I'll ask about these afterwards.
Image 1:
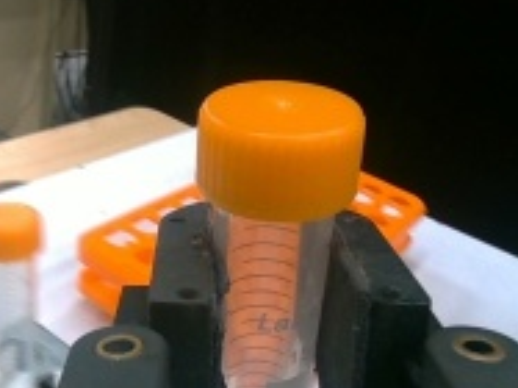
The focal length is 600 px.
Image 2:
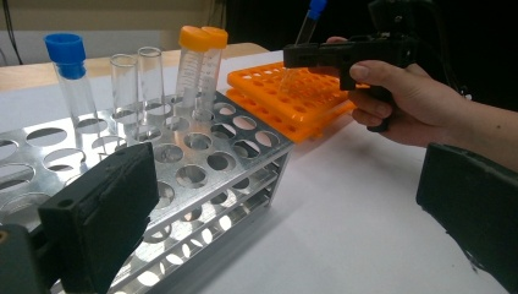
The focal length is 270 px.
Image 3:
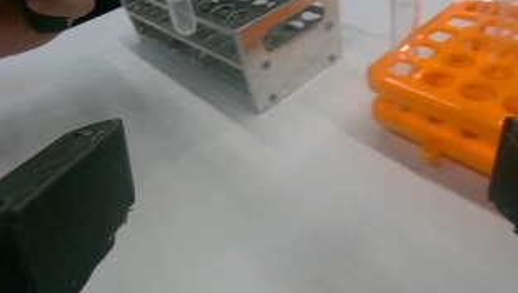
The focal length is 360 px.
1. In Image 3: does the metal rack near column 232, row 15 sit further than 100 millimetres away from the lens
yes
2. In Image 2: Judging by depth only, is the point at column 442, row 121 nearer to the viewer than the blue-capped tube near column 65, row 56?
no
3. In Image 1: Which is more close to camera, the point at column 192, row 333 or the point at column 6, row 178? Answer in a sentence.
The point at column 192, row 333 is closest.
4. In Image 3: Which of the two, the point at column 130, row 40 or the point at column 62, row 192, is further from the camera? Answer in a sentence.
The farther one is the point at column 130, row 40.
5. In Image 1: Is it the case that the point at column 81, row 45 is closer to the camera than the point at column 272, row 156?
no
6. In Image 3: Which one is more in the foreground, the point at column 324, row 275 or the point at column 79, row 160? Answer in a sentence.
I'd say the point at column 79, row 160.
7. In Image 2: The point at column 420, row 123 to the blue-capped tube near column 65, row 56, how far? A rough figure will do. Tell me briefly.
Straight line: 320 millimetres.
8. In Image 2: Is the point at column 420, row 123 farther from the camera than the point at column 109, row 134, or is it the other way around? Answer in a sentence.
That's the point at column 420, row 123.
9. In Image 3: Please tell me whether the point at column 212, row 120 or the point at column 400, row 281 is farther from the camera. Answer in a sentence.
It would be the point at column 212, row 120.
